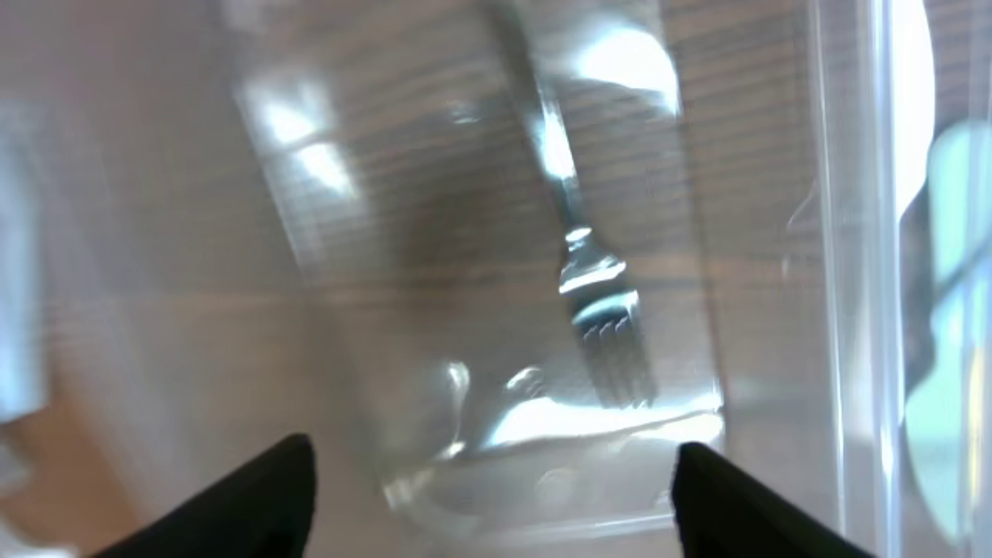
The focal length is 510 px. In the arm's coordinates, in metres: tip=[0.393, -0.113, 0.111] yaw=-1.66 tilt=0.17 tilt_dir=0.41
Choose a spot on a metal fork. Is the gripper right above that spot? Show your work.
Metal fork: pixel (594, 287)
Where the gripper would land: (519, 275)
Error right in the image ≈ 0.030 m
Error up in the image ≈ -0.003 m
Image right, in the arm's axes = (cos(yaw), sin(yaw)) = (cos(-1.66), sin(-1.66)) = (-0.089, -0.996)
Image up, in the arm's axes = (-sin(yaw), cos(yaw)) = (0.996, -0.089)
Move = error right · image right + error up · image up = 0.030 · (-0.089, -0.996) + (-0.003) · (0.996, -0.089) = (-0.006, -0.030) m
Target = tip + move = (0.393, -0.113) + (-0.006, -0.030) = (0.387, -0.143) m
Length of the move = √((-0.006)² + (-0.030)²) = 0.031 m
Lined up (within 0.02 m)? 0.031 ≥ 0.02, so no
